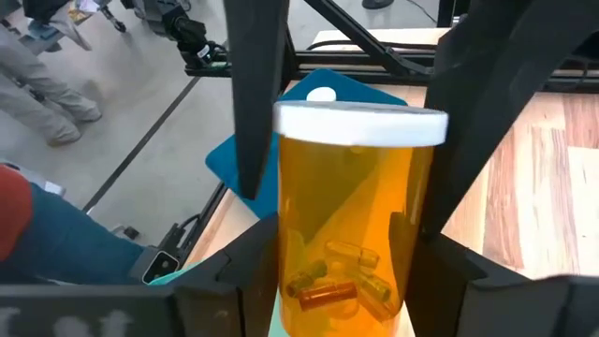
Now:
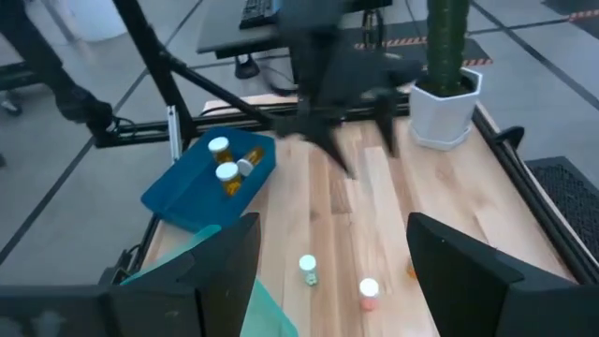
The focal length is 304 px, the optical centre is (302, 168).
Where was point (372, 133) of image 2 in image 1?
[587, 121]
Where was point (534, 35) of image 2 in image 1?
out of view
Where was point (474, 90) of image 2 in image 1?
out of view
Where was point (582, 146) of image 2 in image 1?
out of view
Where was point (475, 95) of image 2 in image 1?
out of view
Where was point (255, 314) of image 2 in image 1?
out of view
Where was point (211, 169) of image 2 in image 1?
hidden
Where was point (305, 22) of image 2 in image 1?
out of view
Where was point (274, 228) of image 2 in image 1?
hidden
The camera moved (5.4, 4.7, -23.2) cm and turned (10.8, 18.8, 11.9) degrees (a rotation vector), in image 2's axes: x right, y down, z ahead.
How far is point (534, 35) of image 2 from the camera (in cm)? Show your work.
In image 1: out of view, so can't triangulate
Depth by eye ≈ 290.2 cm
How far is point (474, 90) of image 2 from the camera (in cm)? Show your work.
In image 1: out of view, so can't triangulate
Depth by eye ≈ 60.4 cm
